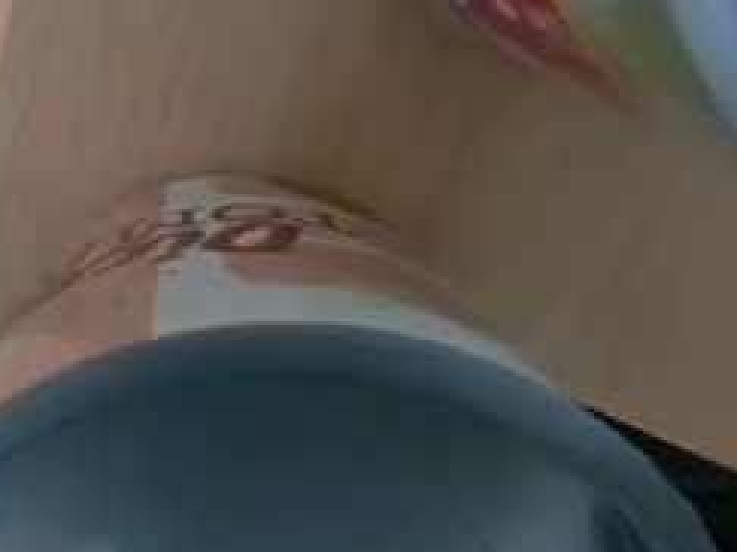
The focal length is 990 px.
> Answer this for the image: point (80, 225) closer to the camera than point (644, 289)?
yes
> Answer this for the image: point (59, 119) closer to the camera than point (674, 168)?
yes
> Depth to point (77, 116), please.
4 inches
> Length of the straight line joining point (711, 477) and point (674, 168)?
2 inches
